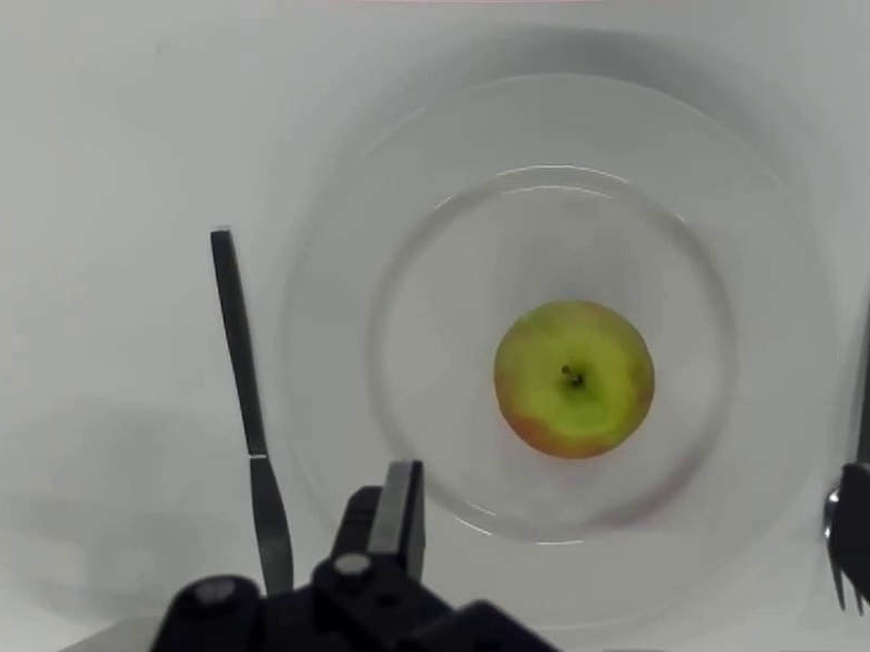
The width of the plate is 26.1 centimetres.
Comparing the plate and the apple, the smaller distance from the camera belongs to the apple.
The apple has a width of 6.5 centimetres.
